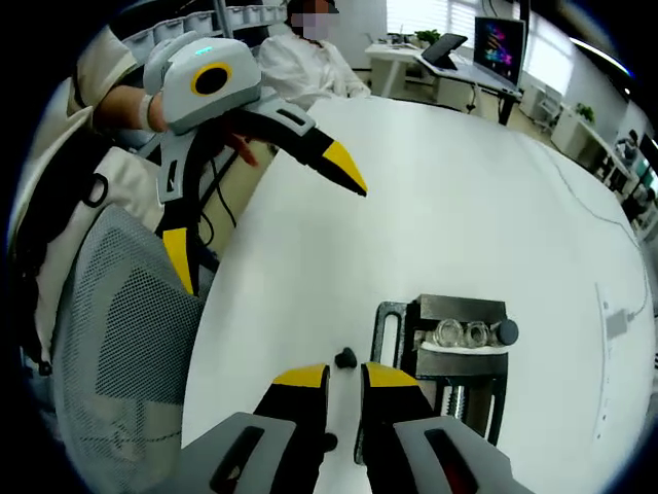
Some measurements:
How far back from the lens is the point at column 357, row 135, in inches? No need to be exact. 13 inches
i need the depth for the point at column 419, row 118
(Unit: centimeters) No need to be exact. 37 centimeters
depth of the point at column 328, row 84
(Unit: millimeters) 663 millimeters
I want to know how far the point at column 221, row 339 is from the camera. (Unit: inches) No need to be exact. 7 inches
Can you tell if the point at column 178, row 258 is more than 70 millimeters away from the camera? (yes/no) Yes
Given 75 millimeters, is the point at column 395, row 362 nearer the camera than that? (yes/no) No
